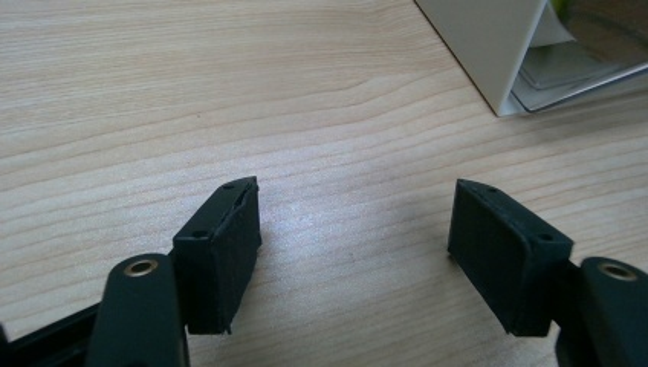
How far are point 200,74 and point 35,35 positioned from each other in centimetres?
8.4

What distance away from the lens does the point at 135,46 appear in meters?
0.15

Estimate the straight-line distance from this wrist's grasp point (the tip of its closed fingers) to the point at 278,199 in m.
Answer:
0.03

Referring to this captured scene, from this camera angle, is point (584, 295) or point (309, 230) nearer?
point (584, 295)

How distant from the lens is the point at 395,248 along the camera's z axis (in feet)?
0.36

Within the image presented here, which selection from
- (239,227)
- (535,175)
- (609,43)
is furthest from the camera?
(535,175)

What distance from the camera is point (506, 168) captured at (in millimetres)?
126

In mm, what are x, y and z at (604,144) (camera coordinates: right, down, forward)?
(114, -16, 134)

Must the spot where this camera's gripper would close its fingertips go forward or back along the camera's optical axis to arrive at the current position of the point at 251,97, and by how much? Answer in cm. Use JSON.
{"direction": "forward", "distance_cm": 2.6}

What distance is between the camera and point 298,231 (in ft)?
0.36

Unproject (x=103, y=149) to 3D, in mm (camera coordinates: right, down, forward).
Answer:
(-83, -13, 124)

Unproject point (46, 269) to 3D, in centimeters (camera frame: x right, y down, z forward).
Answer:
(-8.5, 2.6, 10.1)

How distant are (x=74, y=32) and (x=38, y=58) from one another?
2.0 cm

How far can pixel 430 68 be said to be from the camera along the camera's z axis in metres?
0.15

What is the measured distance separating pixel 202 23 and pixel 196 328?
0.15 meters

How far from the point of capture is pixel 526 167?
0.13 metres

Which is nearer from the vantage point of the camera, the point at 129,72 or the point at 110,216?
the point at 110,216

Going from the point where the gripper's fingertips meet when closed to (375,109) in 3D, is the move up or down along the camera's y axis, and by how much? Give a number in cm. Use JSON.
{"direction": "up", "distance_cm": 3.9}

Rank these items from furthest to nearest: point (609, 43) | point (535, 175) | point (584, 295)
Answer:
point (535, 175)
point (609, 43)
point (584, 295)

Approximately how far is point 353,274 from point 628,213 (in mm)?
102

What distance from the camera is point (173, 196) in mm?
115

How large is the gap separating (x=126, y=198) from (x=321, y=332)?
0.08 meters

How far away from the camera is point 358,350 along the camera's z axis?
3.67 inches

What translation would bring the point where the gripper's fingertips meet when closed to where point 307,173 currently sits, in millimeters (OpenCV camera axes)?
(-16, -11, 8)

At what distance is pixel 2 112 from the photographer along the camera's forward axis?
0.428 ft

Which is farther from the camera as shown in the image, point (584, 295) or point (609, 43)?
point (609, 43)

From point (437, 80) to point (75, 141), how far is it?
151 millimetres
